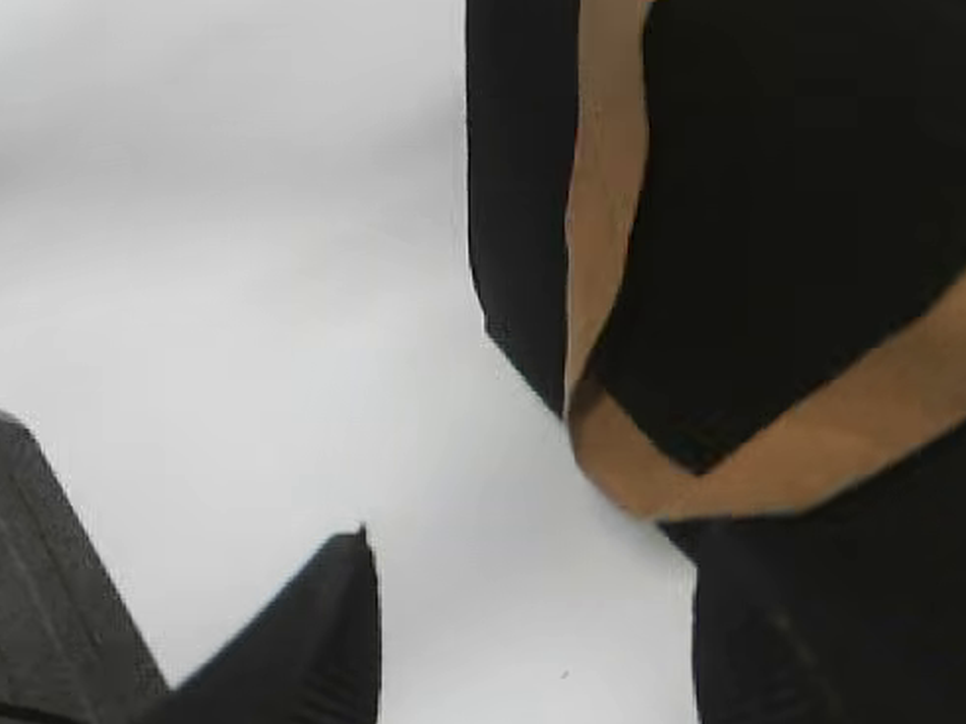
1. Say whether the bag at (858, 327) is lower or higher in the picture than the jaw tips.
higher
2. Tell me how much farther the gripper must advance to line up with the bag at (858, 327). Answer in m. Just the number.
0.115
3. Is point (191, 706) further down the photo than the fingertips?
yes
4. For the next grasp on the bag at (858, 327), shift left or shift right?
right
